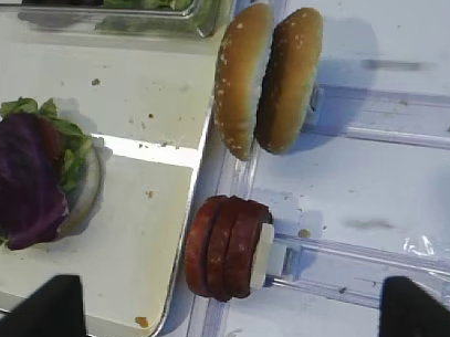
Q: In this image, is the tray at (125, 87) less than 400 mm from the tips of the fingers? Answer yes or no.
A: Yes
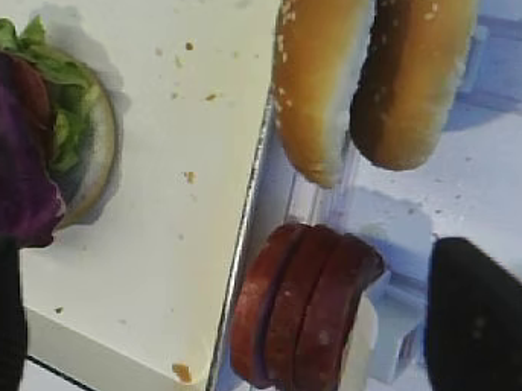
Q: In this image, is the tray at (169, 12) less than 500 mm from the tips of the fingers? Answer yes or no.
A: Yes
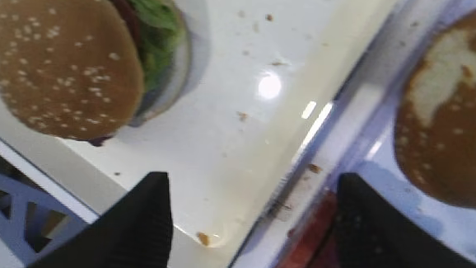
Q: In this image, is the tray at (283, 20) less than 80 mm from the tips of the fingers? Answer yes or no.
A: No
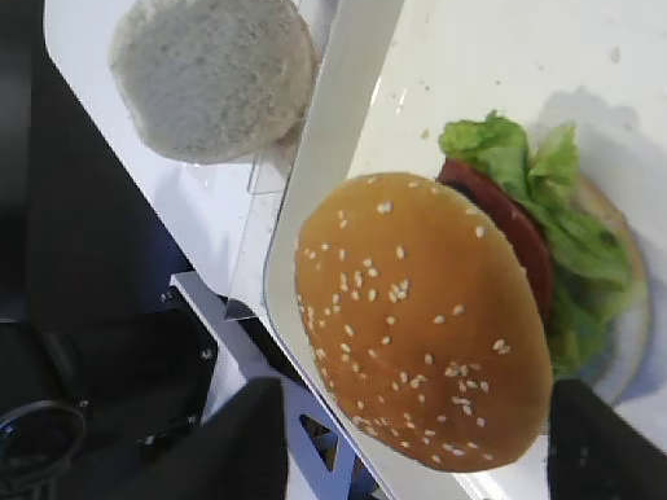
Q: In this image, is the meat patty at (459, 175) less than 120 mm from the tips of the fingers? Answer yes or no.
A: Yes
